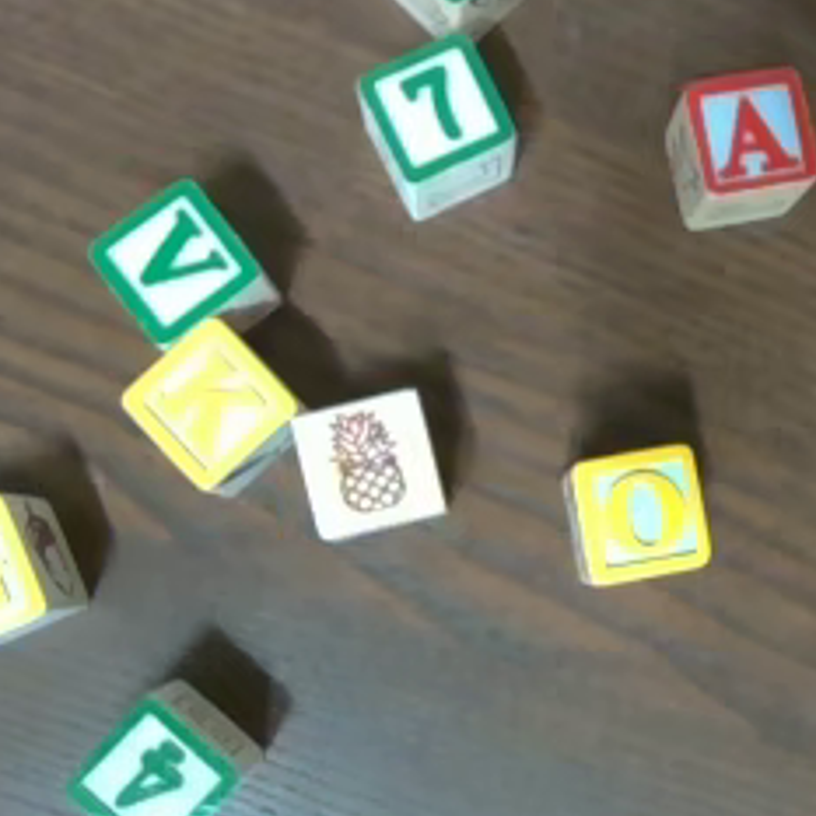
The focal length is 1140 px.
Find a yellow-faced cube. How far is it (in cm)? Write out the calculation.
Position in the image: (632, 495)
Endpoints: (571, 527), (702, 504)
Span in the image = √((702 - 571)² + (527 - 504)²) = 133 px
Real span ≈ 3.2 cm
Distance from the camera = focal length · real span / span in the image = 1140 · 3.2 / 133 = 27.4 cm
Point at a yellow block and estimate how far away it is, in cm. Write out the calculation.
Position in the image: (211, 404)
Endpoints: (165, 357), (256, 449)
Span in the image = √((256 - 165)² + (449 - 357)²) = 129 px
Real span ≈ 3.0 cm
Distance from the camera = focal length · real span / span in the image = 1140 · 3.0 / 129 = 26.5 cm
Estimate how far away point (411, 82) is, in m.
0.27
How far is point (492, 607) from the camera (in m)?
0.30
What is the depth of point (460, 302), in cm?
30.1
